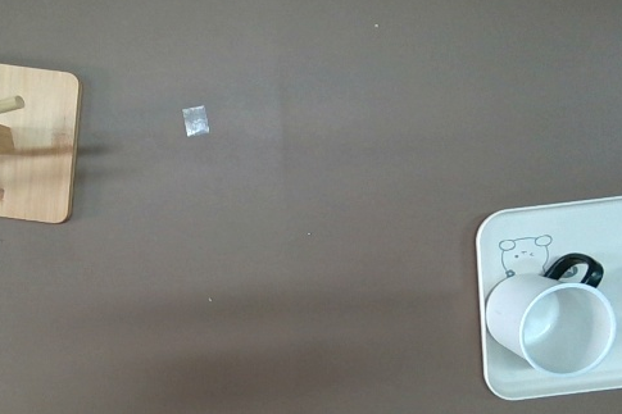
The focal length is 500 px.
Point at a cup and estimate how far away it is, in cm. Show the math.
Position in the image: (558, 324)
Opposite edges: (536, 275), (575, 375)
Size in pixels = √((575 - 536)² + (375 - 275)²) = 107 px
Actual size ≈ 10.5 cm
Depth = focal length · actual size / size in pixels = 500 · 10.5 / 107 = 49.1 cm
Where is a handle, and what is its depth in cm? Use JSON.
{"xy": [568, 260], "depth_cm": 53.1}
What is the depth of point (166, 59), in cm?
52.5
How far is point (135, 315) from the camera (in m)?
0.558
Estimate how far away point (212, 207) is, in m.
0.544
